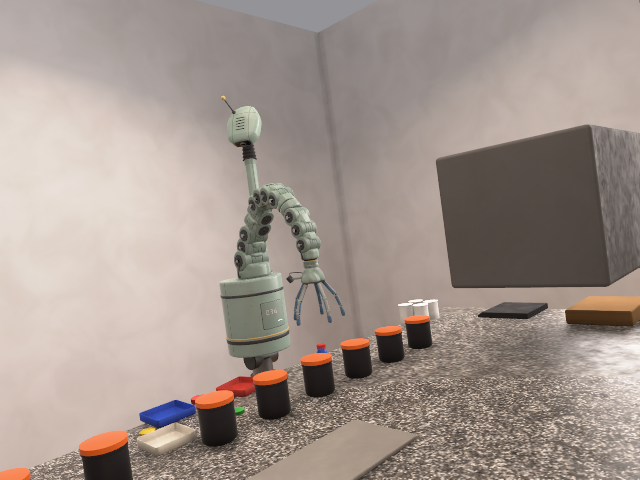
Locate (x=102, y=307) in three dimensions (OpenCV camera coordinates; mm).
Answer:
(-1471, 457, 3320)

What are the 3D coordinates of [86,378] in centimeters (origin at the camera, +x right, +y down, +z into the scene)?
(-152.9, 90.7, 321.4)

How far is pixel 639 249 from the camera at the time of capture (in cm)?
168.1

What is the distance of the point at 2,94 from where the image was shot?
9.863ft

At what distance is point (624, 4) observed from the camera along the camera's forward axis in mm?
3141

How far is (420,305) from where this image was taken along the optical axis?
2.385 meters

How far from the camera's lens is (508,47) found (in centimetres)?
368.6

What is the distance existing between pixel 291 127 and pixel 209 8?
1221mm

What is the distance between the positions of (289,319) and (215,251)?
0.978m

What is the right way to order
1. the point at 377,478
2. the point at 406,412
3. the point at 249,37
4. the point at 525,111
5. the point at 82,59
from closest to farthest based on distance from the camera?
the point at 377,478 → the point at 406,412 → the point at 82,59 → the point at 525,111 → the point at 249,37

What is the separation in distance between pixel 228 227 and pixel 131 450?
2.855 meters

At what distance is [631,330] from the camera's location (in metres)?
1.798

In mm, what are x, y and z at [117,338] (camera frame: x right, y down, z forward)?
(-1392, 677, 3373)

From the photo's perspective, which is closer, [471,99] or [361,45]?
[471,99]

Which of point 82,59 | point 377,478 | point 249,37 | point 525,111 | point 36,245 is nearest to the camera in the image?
point 377,478

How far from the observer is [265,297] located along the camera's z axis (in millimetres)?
2173

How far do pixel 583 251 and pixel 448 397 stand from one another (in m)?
0.592

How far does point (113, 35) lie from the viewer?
352.2 centimetres

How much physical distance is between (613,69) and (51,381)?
412.9 cm

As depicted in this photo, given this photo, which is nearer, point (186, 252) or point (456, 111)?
point (186, 252)

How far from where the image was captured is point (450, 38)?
4007 millimetres

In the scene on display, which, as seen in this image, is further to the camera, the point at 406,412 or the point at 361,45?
the point at 361,45

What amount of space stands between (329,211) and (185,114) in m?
1.719
